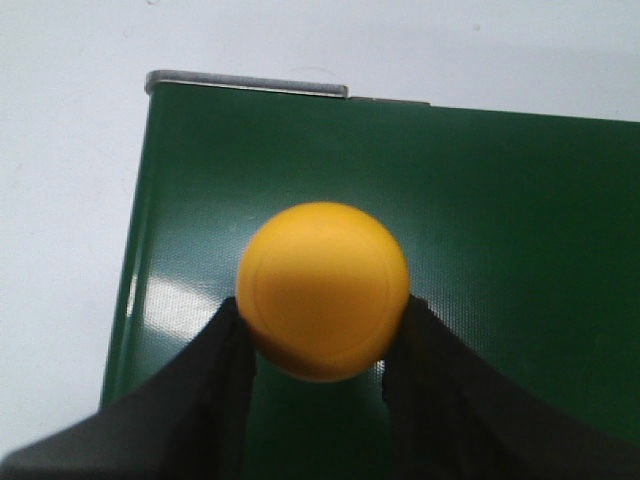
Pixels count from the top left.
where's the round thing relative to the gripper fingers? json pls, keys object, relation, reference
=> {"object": "round thing", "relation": "between", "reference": "gripper fingers"}
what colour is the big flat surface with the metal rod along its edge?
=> dark green
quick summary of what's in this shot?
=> A black gripper holds a smooth, rounded orange object over a dark green belt-like surface with a metal rod at its far edge, set on a whitish background.
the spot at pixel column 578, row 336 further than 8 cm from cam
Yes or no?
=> yes
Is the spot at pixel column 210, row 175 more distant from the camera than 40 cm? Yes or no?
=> no
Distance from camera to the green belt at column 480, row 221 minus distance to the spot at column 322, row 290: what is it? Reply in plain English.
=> The difference in camera distance, the green belt at column 480, row 221 minus the spot at column 322, row 290, is 8.4 cm.
